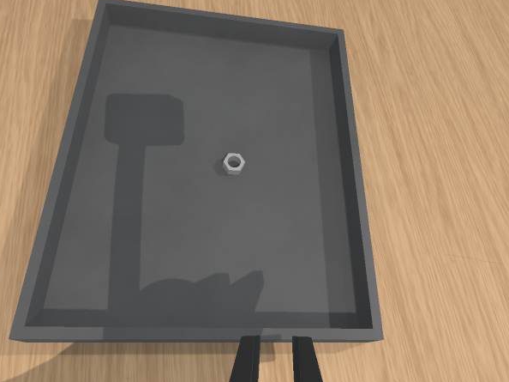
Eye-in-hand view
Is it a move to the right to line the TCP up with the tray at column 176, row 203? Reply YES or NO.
NO
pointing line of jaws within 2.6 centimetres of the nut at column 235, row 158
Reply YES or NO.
NO
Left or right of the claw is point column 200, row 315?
left
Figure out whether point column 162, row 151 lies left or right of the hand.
left
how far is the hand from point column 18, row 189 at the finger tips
approx. 18.6 centimetres
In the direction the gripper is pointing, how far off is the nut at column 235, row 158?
approx. 12.7 centimetres
